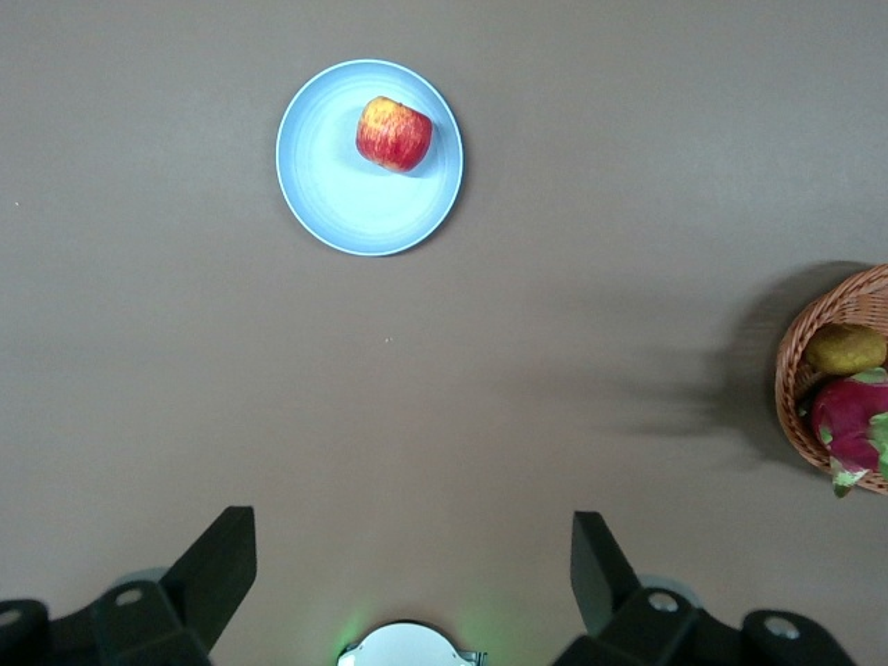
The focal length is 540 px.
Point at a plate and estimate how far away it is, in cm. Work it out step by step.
Pixel: (365, 208)
Endpoints: (369, 60), (369, 254)
Apparent span = 254 - 60 = 194 px
Real span ≈ 19.9 cm
Distance = focal length × real span / apparent span = 540 × 19.9 / 194 = 55.4 cm
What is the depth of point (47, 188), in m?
0.61
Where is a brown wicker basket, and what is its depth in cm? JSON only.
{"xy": [858, 301], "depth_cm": 56.0}
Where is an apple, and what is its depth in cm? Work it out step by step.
Pixel: (393, 139)
Endpoints: (360, 121), (426, 150)
Apparent span = √((426 - 360)² + (150 - 121)²) = 72 px
Real span ≈ 6.9 cm
Distance = focal length × real span / apparent span = 540 × 6.9 / 72 = 51.8 cm
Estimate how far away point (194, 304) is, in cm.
63.3
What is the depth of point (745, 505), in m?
0.66
